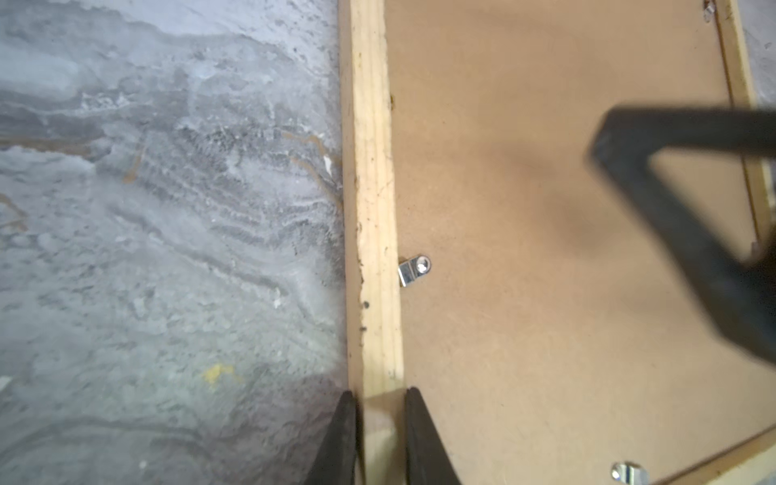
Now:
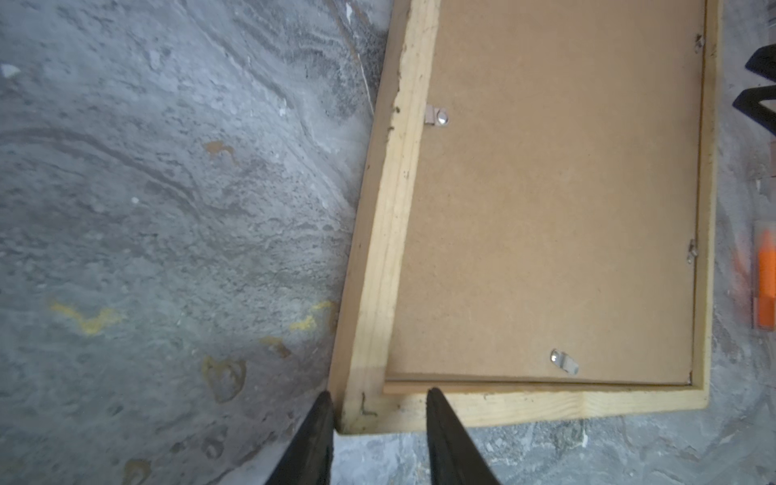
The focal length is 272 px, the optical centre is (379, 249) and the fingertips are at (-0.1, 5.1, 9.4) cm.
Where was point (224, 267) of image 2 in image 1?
out of view
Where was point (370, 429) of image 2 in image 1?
out of view
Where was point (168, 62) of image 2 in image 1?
[153, 304]
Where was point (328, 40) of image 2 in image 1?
[311, 204]
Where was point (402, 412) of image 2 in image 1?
out of view
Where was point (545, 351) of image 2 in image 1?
[605, 470]
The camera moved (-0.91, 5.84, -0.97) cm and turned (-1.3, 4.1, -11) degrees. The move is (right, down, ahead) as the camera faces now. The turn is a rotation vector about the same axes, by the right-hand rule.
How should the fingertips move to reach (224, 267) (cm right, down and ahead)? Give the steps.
Match in image 1: out of view, so can't triangulate
Depth by eye: about 9.7 cm
Right of the camera = (x - centre x) * depth / focal length = (224 - 379) * 9.7 / 272 = -5.5 cm
Down from the camera = (y - centre y) * depth / focal length = (267 - 249) * 9.7 / 272 = 0.6 cm
Offset = (right, down, depth) - fingertips = (-5.5, 0.6, 9.7) - (-0.1, 5.1, 9.4) = (-5.4, -4.5, 0.3) cm
Between the fingers? no
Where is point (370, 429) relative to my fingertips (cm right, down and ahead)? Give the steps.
Match in image 1: out of view, so can't triangulate
Depth by eye: about 9.6 cm
Right of the camera: about -0.3 cm
Down from the camera: about 5.9 cm
Offset = (right, down, depth) - fingertips = (-0.3, 5.9, 9.6) - (-0.1, 5.1, 9.4) = (-0.2, 0.8, 0.2) cm
Between the fingers? yes
